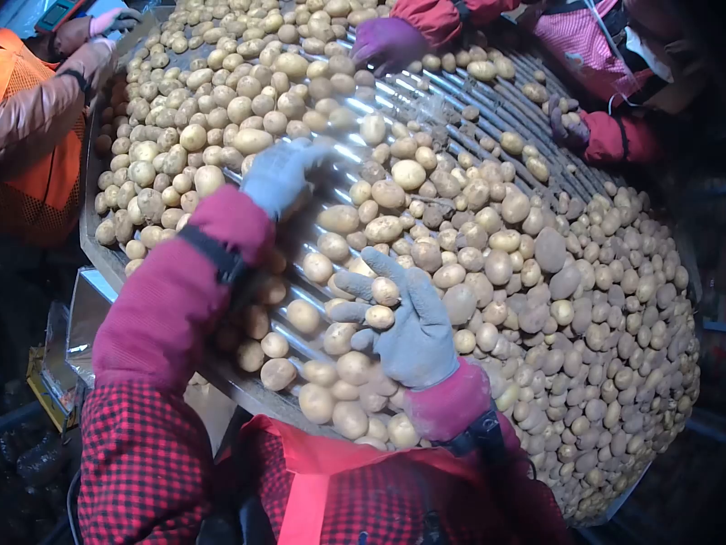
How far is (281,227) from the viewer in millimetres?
371

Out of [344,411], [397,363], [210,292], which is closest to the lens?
[210,292]

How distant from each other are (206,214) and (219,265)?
5.3 centimetres

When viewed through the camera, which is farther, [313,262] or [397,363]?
[313,262]

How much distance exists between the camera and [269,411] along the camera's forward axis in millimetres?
327

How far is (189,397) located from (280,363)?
395 millimetres

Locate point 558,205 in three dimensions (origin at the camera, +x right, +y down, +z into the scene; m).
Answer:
(0.375, -0.127, 0.425)

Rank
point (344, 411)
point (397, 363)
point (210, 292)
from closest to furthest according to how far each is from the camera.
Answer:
1. point (210, 292)
2. point (397, 363)
3. point (344, 411)

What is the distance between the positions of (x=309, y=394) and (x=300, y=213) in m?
0.256

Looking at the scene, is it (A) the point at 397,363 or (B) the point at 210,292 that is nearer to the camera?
(B) the point at 210,292

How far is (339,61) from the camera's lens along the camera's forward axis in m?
0.366

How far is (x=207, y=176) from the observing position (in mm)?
335

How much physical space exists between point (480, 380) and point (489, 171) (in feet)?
1.047

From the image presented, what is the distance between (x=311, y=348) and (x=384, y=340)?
140 mm

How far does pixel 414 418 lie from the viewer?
28.2 centimetres

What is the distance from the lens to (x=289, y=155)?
0.291 m

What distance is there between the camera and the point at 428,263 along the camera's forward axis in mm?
350

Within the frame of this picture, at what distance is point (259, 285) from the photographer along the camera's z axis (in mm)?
338

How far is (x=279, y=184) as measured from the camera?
0.950ft

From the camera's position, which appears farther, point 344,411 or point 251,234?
point 344,411

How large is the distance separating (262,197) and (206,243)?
0.273 feet

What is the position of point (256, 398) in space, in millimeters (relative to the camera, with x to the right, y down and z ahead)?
(-140, 171, 329)

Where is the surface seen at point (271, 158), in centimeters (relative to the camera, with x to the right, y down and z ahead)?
(-10.3, -13.1, 28.9)
